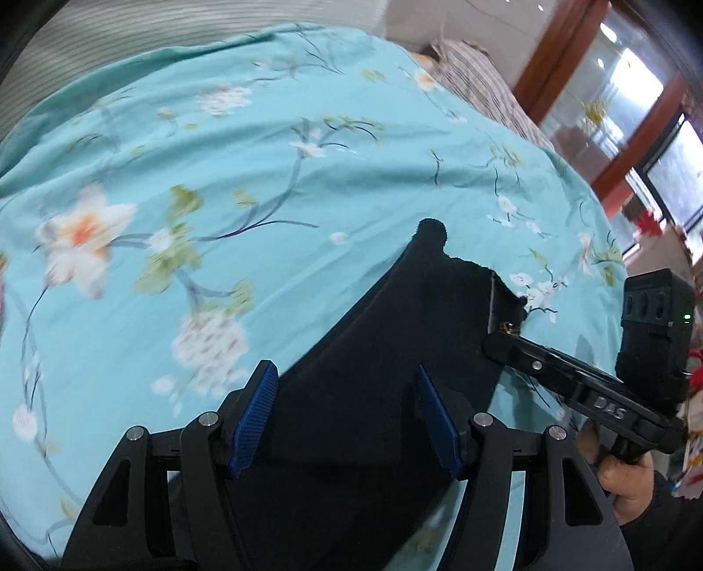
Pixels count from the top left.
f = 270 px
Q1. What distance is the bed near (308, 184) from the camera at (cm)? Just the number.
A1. 19.1

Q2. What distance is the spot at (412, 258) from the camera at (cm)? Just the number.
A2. 16.1

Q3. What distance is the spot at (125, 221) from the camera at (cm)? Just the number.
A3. 15.3

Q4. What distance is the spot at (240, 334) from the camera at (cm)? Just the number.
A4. 14.8

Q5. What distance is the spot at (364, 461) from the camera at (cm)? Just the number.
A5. 11.3

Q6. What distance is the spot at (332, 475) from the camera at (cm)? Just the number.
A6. 10.8

